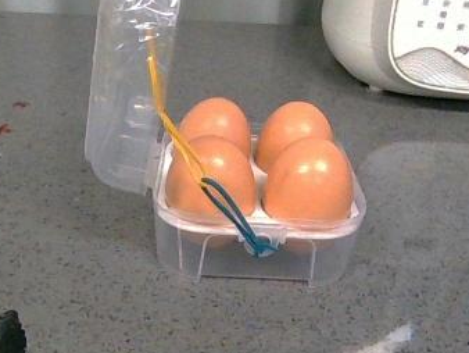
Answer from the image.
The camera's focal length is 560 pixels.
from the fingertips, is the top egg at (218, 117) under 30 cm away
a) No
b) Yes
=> b
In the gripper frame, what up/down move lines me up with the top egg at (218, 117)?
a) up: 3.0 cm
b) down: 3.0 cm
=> b
